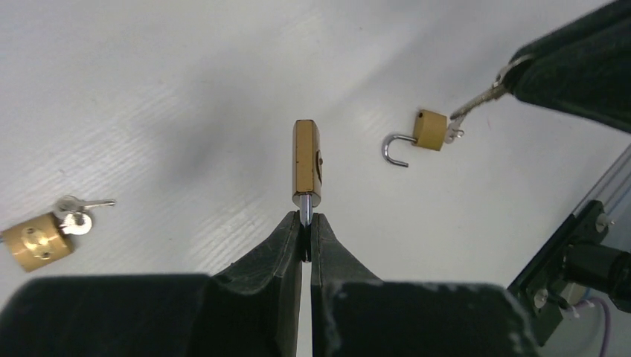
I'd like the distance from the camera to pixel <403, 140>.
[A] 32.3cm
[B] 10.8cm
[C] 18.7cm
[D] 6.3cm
A
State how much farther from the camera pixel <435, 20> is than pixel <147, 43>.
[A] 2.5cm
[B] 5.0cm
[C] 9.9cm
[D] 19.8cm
C
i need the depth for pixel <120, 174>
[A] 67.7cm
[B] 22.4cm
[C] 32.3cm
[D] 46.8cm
B
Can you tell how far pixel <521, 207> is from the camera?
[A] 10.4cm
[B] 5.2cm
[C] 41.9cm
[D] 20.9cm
C
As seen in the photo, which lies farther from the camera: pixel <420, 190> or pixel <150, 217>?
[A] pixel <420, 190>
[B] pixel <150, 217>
A
